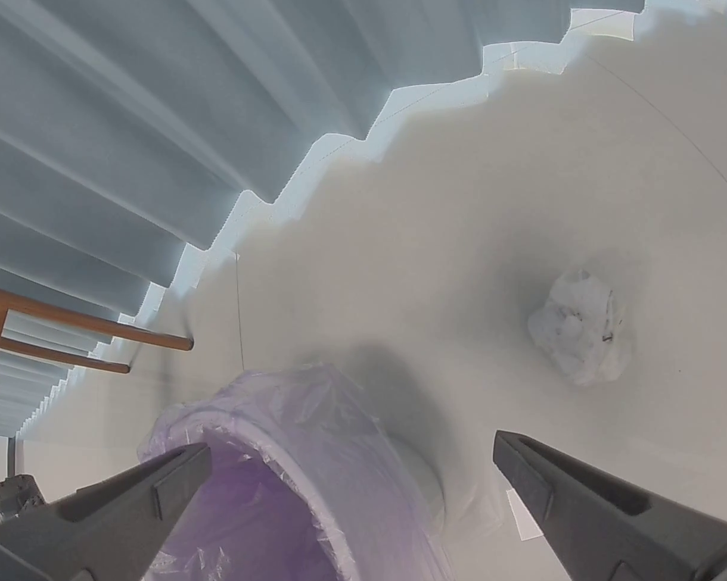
The point at (604, 408) sits 0.263 meters from the camera.
The vector from the point at (626, 247) to the point at (414, 406) has a length of 0.325 meters.
From where the picture was taken, the point at (414, 406) is about 0.364 meters away.
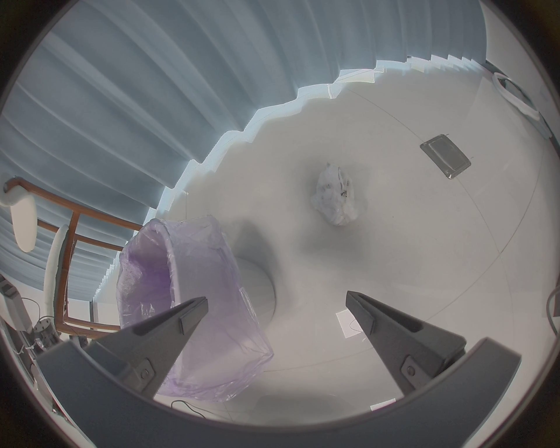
The point at (352, 232) sits 0.293 meters from the camera.
The vector from the point at (392, 112) to the point at (275, 216) has a length of 0.485 meters.
From where the picture was taken, the point at (283, 316) is about 0.293 meters away.
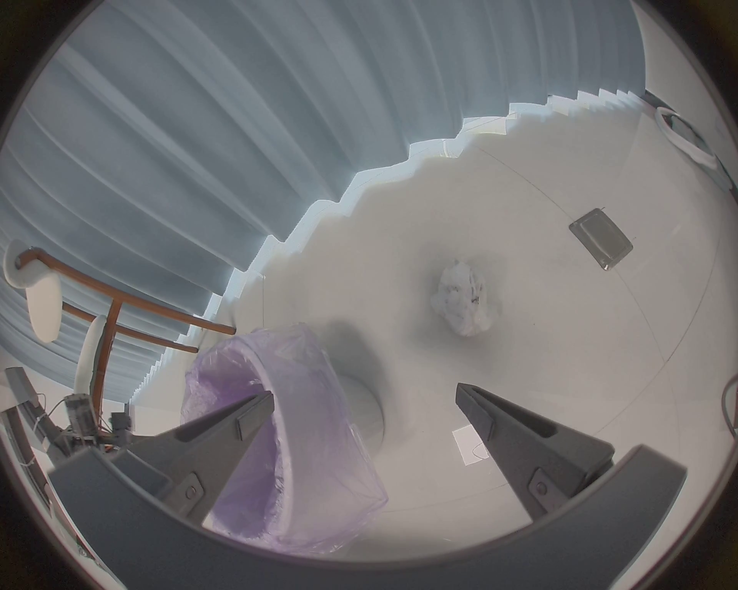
The point at (452, 385) sits 0.290 meters from the camera.
The vector from the point at (442, 280) to the point at (452, 385) has a length of 0.172 meters.
From where the picture was taken, the point at (442, 280) is about 0.316 meters away.
